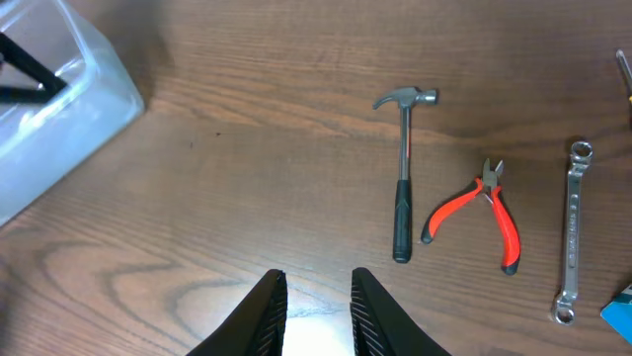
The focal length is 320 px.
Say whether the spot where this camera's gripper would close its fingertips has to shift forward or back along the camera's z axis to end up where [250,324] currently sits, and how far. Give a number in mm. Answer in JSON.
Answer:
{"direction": "back", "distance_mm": 34}

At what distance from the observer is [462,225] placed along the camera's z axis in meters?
0.314

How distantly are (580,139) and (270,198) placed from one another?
12.56 inches

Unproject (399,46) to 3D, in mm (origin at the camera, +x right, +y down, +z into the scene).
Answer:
(101, -151, 372)

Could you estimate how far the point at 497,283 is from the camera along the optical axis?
0.970ft

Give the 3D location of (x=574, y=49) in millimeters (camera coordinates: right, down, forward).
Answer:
(269, -130, 326)

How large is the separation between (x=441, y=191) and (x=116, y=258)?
391mm

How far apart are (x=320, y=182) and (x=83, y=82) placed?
0.272m

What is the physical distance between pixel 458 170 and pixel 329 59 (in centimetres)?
19.7

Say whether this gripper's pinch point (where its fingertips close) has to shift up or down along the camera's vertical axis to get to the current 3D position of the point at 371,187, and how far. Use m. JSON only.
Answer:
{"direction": "up", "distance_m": 0.023}

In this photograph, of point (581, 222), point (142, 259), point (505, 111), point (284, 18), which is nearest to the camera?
point (581, 222)

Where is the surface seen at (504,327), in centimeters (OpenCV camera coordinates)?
(17.2, 13.6, 28.6)

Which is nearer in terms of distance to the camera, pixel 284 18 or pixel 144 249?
pixel 144 249

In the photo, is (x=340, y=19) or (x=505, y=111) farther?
(x=340, y=19)

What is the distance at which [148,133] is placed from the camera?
1.392 feet

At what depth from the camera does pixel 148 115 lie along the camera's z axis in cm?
43.2

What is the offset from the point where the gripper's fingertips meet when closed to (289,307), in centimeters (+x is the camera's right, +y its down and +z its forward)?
(-2.4, 10.1, 23.8)

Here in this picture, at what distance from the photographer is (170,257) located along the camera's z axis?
377 millimetres

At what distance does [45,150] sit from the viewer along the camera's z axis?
0.373 metres

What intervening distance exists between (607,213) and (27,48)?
71.0 centimetres

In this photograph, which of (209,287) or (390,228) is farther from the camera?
(209,287)

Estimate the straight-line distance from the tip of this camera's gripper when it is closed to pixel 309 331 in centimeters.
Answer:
25.9

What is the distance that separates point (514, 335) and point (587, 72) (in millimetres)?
266

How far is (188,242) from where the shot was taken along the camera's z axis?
14.81 inches

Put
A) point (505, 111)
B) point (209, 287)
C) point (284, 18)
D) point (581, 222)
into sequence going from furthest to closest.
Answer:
point (284, 18) > point (209, 287) > point (505, 111) > point (581, 222)

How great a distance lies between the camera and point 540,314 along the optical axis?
28.2 centimetres

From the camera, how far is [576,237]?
0.944 feet
